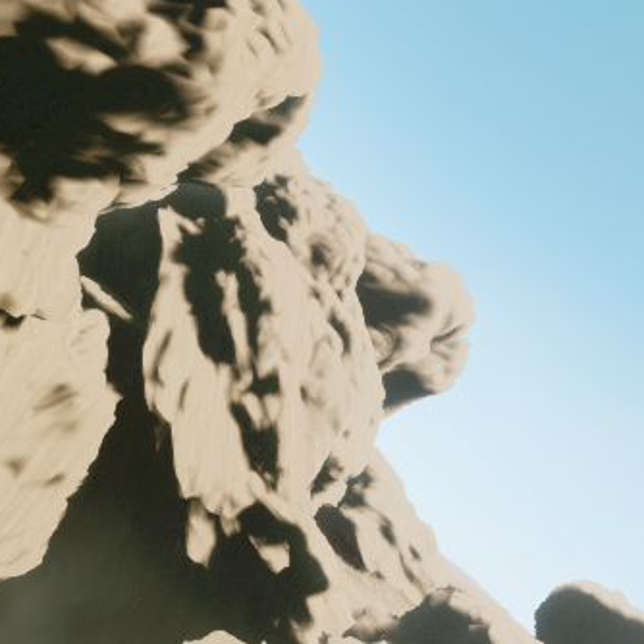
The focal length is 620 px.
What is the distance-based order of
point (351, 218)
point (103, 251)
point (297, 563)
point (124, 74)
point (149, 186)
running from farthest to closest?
point (351, 218), point (103, 251), point (297, 563), point (149, 186), point (124, 74)

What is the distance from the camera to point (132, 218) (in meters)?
49.1

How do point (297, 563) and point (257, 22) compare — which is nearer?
point (257, 22)

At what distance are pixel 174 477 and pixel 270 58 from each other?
2432 cm

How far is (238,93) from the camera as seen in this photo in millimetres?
26243

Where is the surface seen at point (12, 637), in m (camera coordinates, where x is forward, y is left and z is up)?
(34.07, 16.01, -15.88)

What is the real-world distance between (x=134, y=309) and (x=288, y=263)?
1530cm

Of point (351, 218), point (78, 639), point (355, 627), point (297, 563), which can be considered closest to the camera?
point (78, 639)

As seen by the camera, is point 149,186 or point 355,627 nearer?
point 149,186

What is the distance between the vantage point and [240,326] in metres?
44.5

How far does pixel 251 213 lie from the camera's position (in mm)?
53106

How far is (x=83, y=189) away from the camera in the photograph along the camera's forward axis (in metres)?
25.0

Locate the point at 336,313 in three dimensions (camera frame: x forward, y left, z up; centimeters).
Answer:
(5411, -121, 118)

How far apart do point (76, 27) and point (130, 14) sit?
229cm

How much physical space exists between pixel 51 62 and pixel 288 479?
29.7 m

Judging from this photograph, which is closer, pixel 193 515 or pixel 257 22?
pixel 257 22

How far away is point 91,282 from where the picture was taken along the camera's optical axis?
41089mm

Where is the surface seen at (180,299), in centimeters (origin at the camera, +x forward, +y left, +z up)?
(4345, 1002, 188)

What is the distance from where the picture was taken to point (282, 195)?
57132 millimetres

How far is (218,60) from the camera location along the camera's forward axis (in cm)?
2535

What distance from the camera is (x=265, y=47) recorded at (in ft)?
90.9

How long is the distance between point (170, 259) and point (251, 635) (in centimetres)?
2500

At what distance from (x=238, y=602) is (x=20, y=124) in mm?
30133
